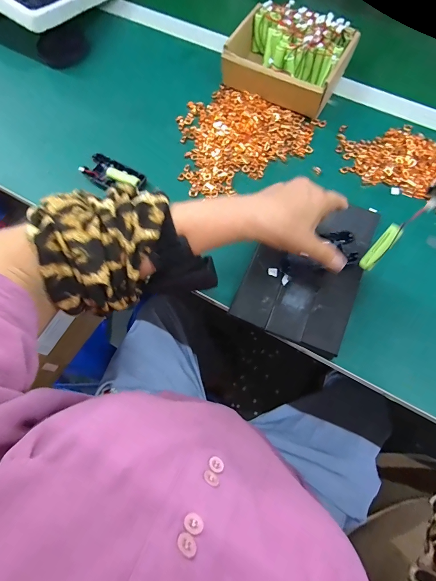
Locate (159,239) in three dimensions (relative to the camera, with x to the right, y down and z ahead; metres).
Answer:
(-0.049, -0.043, 0.262)

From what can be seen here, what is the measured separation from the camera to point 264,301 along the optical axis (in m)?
0.371

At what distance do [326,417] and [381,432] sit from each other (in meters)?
0.096

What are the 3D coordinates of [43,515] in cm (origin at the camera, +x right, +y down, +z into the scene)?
(-8.5, 10.9, 15.2)

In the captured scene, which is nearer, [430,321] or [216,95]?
[430,321]

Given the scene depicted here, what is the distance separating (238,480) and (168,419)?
71mm

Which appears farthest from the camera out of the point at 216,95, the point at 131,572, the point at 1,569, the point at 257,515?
the point at 216,95

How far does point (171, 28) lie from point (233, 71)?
245 mm

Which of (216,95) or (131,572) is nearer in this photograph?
(131,572)

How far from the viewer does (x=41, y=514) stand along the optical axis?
15.2 centimetres

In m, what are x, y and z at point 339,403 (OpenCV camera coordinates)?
(0.229, 0.213, 0.584)

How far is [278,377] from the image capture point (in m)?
1.065

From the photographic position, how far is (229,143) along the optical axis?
18.43 inches

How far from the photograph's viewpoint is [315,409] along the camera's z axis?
604 mm

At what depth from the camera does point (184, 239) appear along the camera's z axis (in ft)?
0.884

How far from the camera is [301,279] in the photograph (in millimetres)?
386

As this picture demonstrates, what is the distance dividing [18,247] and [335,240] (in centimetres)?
33.3

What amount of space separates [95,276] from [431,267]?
42.0 centimetres

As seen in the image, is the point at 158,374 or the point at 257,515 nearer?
the point at 257,515

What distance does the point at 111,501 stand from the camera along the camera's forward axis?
0.570 feet

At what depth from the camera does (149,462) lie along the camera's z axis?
207 millimetres

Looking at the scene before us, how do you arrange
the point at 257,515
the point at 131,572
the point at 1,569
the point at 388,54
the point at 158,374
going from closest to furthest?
the point at 1,569 → the point at 131,572 → the point at 257,515 → the point at 158,374 → the point at 388,54

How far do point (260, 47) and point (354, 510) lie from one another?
770 millimetres
